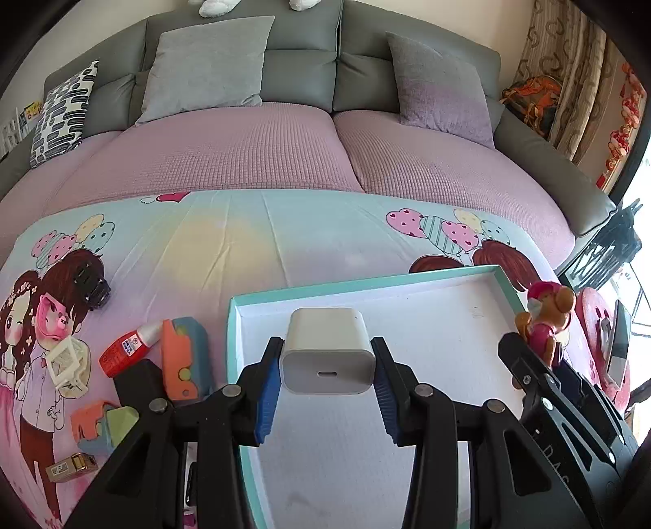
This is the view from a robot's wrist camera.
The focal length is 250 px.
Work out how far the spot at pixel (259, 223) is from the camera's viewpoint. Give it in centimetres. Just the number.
27.3

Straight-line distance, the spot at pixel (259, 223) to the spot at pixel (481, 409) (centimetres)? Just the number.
26.7

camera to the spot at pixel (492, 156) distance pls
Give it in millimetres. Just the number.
601

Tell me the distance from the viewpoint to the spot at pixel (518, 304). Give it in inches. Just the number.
8.5

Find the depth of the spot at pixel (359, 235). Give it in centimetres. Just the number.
28.0

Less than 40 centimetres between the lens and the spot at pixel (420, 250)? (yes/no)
yes

